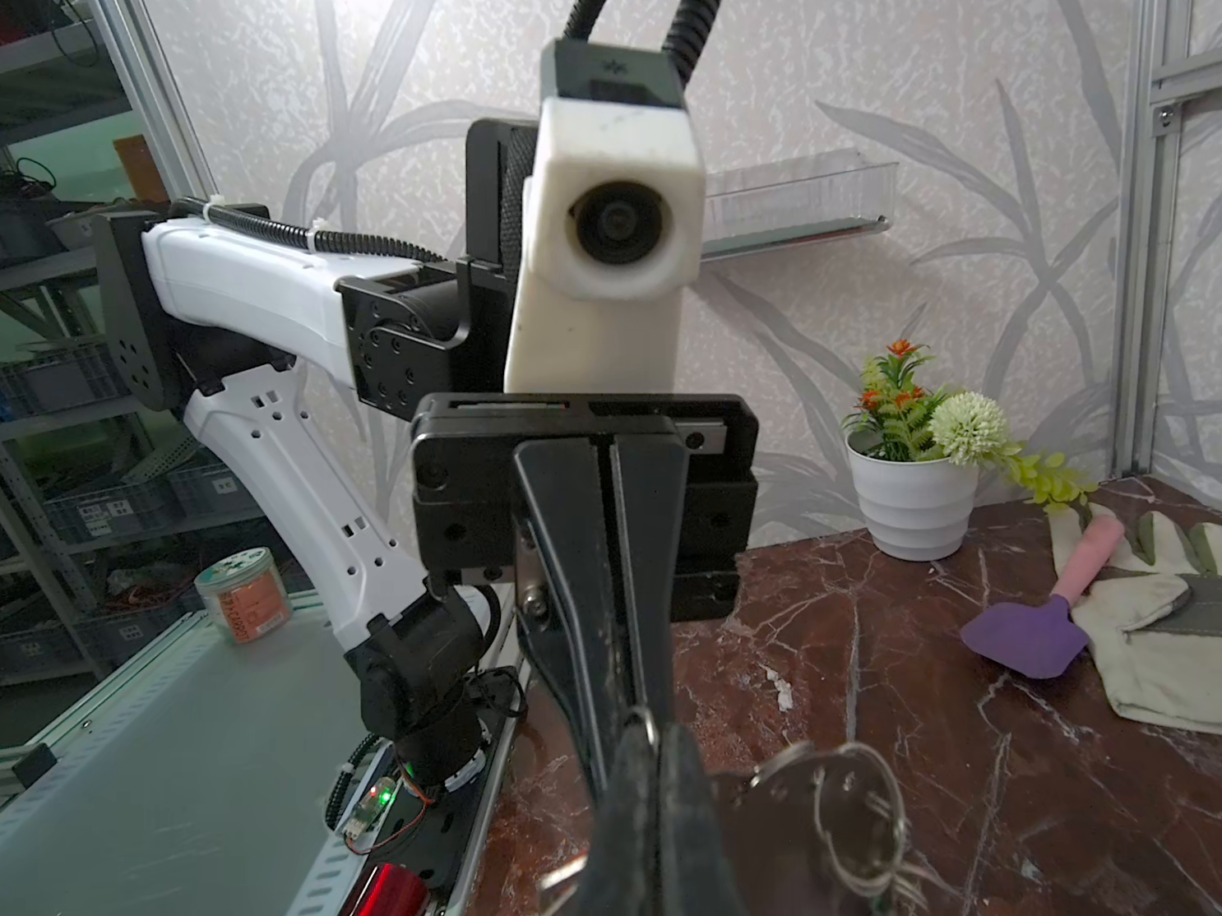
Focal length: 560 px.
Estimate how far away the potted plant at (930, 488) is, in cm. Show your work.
Physical span ≈ 18.4 cm
Edges: (882, 550), (997, 404)
Span in the image = √((997 − 882)² + (550 − 404)²) = 186 px
Distance from the camera = focal length × physical span / span in the image = 560 × 18.4 / 186 = 55.4 cm
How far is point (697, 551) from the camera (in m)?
0.18
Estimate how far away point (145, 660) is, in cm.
72.5
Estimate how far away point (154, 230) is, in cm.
31.6
